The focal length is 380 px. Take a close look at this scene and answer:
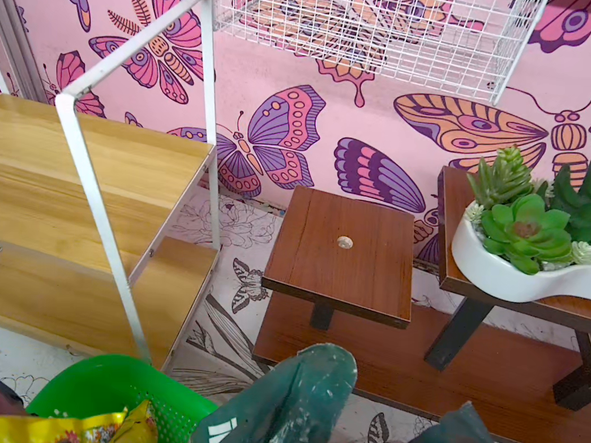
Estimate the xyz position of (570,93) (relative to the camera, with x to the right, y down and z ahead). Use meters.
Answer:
(0.318, -0.138, 0.483)

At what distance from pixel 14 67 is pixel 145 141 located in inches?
19.26

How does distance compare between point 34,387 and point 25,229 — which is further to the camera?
point 34,387

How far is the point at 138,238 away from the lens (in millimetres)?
329

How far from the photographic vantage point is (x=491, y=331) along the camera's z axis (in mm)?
563

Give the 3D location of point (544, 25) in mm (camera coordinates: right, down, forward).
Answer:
(269, -198, 454)

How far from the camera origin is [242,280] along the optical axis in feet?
1.895

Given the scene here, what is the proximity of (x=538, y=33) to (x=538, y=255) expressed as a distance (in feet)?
0.983

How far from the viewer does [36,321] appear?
444 mm

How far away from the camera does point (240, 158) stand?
27.07 inches

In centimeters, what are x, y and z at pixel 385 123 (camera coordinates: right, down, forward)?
(12.7, -13.1, 57.3)

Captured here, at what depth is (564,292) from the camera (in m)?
0.315

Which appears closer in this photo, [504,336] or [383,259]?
[383,259]

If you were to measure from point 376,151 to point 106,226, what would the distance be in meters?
0.438

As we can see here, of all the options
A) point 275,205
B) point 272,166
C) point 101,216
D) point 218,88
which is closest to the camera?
point 101,216

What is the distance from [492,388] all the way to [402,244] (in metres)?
0.232

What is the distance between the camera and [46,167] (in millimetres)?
378

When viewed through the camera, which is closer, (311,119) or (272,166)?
(311,119)

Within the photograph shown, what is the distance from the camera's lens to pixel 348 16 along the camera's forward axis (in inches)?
19.96

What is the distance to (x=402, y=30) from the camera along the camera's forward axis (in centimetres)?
49.9

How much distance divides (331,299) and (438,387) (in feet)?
0.734

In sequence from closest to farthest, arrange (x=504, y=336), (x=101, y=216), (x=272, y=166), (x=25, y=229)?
1. (x=101, y=216)
2. (x=25, y=229)
3. (x=504, y=336)
4. (x=272, y=166)
